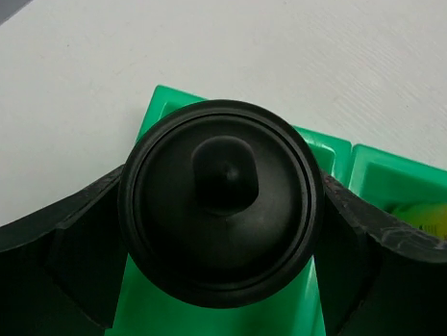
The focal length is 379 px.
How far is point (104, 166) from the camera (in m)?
0.28
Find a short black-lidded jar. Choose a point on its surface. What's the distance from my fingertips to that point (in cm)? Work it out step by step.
Where the fingertips would meet: at (222, 174), depth ≈ 14.9 cm
Short black-lidded jar: at (221, 201), depth ≈ 8.6 cm
Ahead = object depth - fingertip depth = 8.6 - 14.9 = -6.3 cm
Right of the fingertips ≈ 0.2 cm
Down from the fingertips ≈ -0.1 cm
Distance = √(ahead² + right² + down²) = √((-6.3)² + 0.2² + (-0.1)²) = 6.3 cm
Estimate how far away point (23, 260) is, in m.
0.07
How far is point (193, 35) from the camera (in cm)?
31.5
